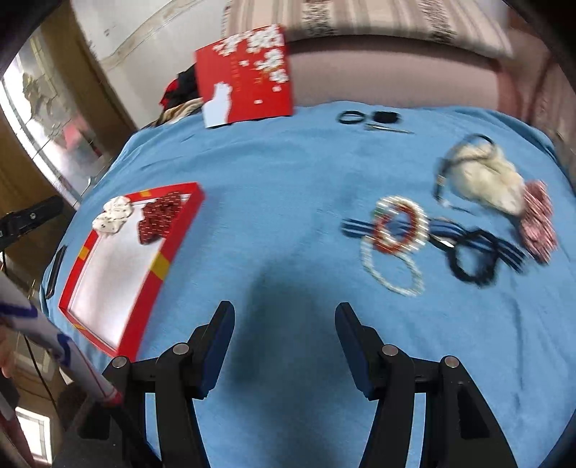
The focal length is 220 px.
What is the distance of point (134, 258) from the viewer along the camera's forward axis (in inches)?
10.93

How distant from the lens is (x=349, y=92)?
422 mm

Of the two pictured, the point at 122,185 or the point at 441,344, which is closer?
the point at 441,344

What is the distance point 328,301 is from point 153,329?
0.197 m

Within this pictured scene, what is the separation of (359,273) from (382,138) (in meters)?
0.244

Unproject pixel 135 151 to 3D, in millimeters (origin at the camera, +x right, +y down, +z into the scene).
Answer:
(-510, -333, 578)

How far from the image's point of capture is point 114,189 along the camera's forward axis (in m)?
0.473

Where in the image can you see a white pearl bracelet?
(391, 272)

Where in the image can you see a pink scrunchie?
(538, 220)

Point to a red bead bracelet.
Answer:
(401, 227)

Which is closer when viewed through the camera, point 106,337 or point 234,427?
point 234,427

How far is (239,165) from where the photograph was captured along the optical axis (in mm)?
343

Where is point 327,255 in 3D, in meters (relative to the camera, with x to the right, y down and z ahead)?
(0.042, 0.006, 0.214)

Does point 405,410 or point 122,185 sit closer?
point 405,410

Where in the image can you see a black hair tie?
(472,259)

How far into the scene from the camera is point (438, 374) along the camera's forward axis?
0.061m

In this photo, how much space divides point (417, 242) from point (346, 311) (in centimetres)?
13.8

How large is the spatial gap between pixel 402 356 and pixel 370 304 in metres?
0.109

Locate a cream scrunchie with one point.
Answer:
[486, 180]

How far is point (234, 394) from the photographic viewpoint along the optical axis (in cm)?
15.6

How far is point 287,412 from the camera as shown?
0.140 meters

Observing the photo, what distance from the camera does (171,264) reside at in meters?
0.258
